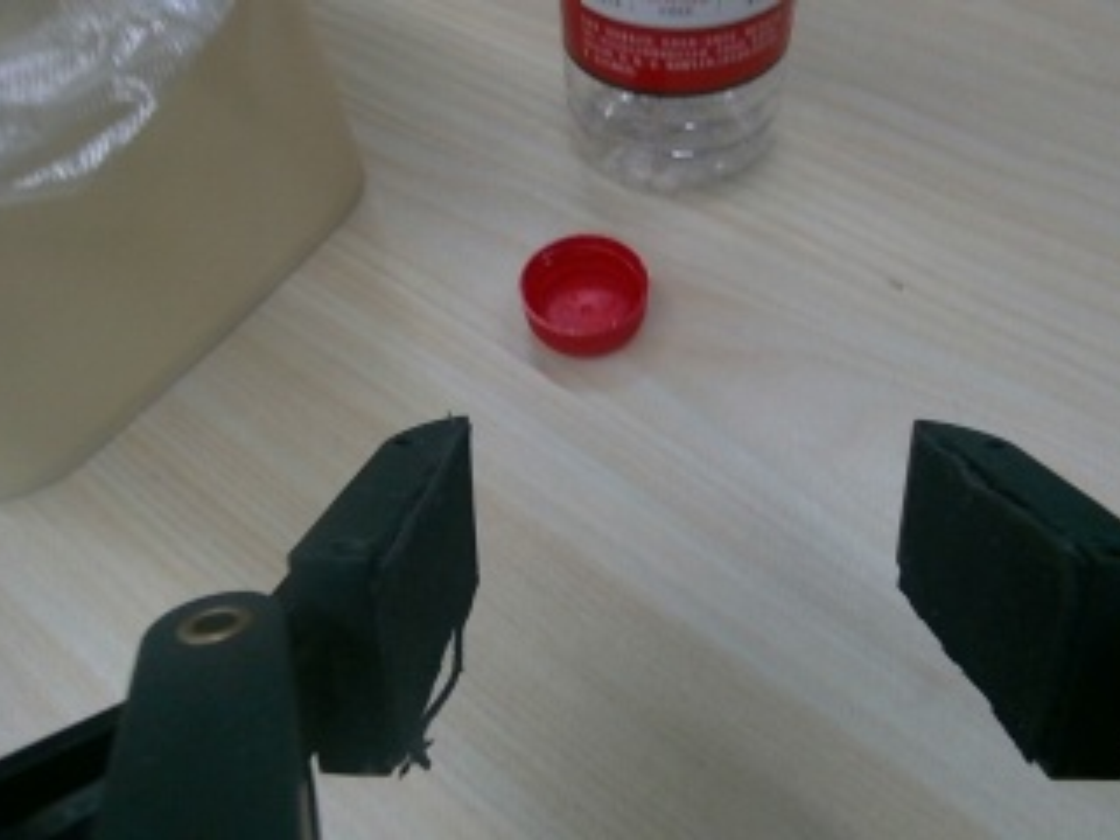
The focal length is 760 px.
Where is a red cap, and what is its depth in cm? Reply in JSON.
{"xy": [582, 295], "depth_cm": 20.4}
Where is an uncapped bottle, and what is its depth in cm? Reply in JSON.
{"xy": [677, 89], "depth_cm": 18.9}
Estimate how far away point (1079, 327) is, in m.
0.198
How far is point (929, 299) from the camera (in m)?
0.204
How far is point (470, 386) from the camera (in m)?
0.194
